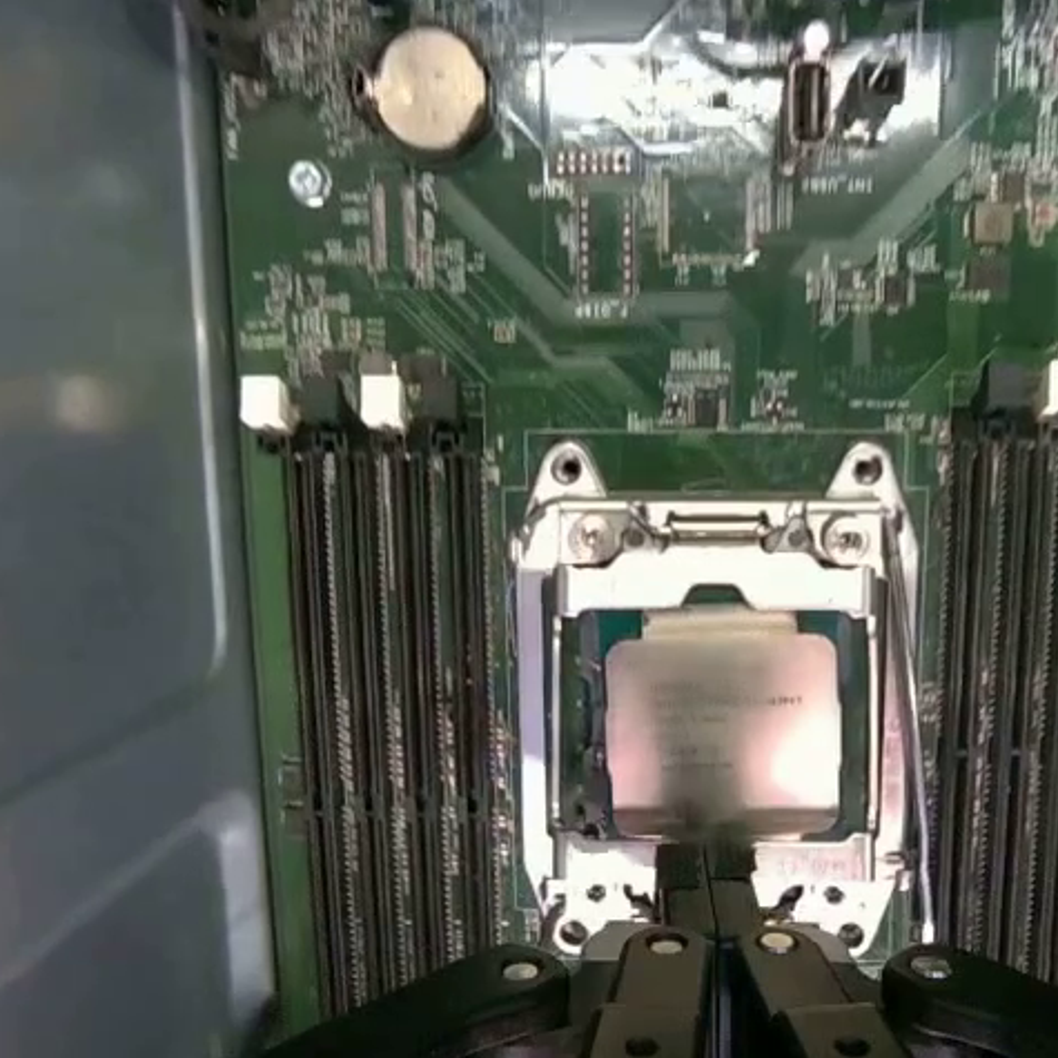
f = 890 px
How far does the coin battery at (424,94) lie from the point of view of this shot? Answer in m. About 0.152 m
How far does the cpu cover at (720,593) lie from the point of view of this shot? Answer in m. About 0.163 m
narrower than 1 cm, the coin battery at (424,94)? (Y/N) N
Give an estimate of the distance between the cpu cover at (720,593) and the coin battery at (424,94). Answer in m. About 0.102 m
